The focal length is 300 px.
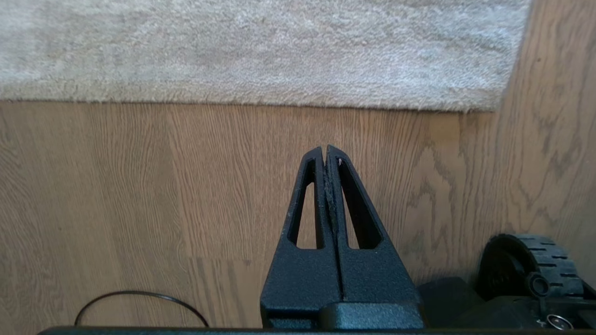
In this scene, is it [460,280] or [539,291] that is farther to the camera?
[460,280]

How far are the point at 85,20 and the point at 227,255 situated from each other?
16.27 inches

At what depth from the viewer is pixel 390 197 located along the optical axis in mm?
489

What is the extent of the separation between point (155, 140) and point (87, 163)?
0.424 ft

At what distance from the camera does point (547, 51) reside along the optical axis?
403 millimetres

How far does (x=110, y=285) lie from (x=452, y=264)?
64.3 centimetres

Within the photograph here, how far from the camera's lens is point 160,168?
49.0 cm

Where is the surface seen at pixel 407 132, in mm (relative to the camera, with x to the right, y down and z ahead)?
(164, -60, 451)

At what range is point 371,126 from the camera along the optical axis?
450 mm

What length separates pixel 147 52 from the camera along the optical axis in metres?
0.416

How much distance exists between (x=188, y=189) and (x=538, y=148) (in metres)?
0.551

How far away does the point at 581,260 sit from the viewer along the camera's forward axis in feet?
1.704

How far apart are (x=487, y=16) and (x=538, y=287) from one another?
1.112 ft

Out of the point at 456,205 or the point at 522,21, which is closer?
the point at 522,21

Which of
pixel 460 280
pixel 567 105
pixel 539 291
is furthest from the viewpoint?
pixel 460 280

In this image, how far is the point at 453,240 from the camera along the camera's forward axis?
1.690 ft

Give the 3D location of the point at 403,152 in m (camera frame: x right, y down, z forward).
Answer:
(0.163, -0.030, 0.462)

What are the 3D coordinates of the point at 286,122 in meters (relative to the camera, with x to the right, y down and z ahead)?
(-0.018, -0.075, 0.452)

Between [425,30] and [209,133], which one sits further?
[209,133]

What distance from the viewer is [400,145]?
45.8 cm

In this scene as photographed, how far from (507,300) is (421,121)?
9.93 inches

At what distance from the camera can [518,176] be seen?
469mm

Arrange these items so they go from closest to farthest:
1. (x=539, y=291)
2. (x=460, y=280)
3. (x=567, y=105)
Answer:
(x=539, y=291) < (x=567, y=105) < (x=460, y=280)
